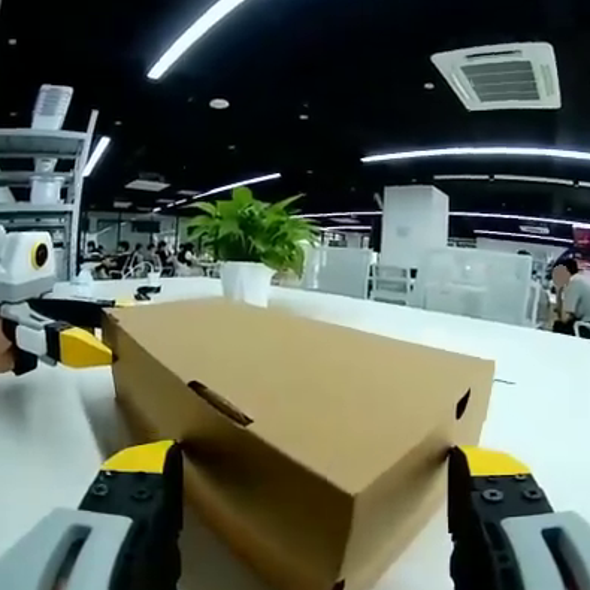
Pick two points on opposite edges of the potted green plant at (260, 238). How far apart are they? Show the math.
Real span ≈ 25.2 cm
Opposite edges: (219, 259), (302, 219)
Apparent span = √((302 − 219)² + (259 − 219)²) = 92 px
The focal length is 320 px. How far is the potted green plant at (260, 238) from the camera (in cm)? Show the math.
Depth = focal length × real span / apparent span = 320 × 25.2 / 92 = 87.7 cm
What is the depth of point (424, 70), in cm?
205.1
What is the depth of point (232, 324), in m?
0.224
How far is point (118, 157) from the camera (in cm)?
409.3
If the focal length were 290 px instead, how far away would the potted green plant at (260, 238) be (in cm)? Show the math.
Depth = focal length × real span / apparent span = 290 × 25.2 / 92 = 79.4 cm
